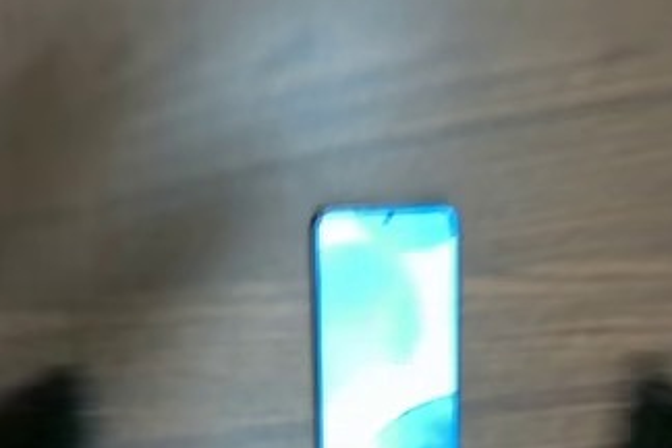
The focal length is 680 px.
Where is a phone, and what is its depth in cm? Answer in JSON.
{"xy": [386, 247], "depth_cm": 34.0}
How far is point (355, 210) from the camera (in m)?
0.339
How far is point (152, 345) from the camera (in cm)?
32.2
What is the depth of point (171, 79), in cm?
31.6
